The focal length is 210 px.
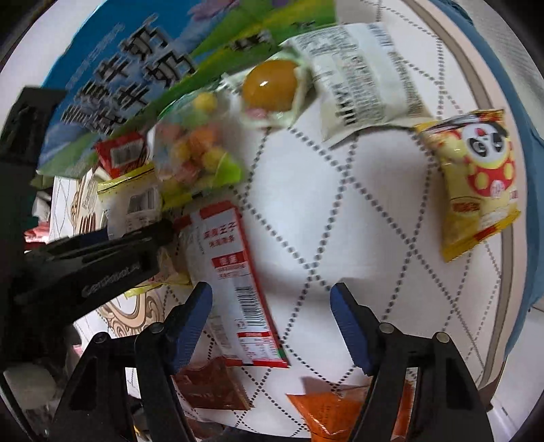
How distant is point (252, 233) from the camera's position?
0.130m

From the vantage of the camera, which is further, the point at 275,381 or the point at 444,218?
the point at 275,381

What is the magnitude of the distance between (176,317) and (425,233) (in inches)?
5.46

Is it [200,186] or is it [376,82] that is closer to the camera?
[376,82]

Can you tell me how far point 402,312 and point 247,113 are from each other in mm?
166

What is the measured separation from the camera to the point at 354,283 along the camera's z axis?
0.378ft

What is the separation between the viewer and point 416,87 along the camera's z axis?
0.283 feet

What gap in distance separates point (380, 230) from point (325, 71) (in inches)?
3.81

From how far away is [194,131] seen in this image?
0.125 metres

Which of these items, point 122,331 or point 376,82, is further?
point 122,331

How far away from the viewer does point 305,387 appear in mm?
132

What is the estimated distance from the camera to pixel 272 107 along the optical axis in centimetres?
11.7

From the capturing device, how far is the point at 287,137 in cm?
11.9

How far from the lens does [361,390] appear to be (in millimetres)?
115

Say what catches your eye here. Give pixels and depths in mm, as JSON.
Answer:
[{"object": "matt quilted cloth", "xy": [340, 217], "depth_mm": 113}, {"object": "red-white packet", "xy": [235, 285], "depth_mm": 139}]

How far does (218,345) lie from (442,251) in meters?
0.180

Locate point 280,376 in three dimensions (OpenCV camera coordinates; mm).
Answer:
(8, 114, 137)

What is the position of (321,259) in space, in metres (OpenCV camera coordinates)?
(0.030, 0.017, 0.119)
